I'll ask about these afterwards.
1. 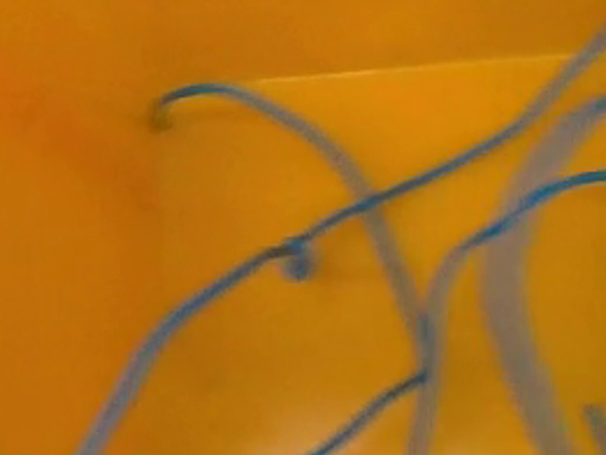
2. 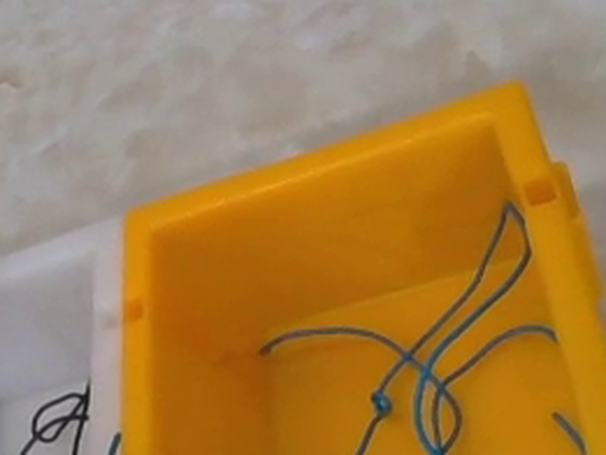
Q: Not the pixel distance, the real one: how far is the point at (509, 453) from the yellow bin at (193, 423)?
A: 9.4 cm
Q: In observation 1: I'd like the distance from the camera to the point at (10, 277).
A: 13.0 cm
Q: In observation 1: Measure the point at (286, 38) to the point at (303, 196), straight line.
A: 3.1 cm
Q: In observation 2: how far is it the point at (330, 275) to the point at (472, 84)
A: 9.7 cm
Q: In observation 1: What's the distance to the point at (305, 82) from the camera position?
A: 18.2 cm
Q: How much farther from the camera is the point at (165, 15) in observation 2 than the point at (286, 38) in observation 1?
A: 26.5 cm
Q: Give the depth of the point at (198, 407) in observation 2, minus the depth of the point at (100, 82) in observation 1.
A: 10.1 cm
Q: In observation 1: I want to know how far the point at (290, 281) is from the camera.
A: 17.6 cm
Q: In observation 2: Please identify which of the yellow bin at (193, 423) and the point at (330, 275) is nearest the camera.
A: the yellow bin at (193, 423)
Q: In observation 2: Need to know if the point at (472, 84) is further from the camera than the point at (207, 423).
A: yes
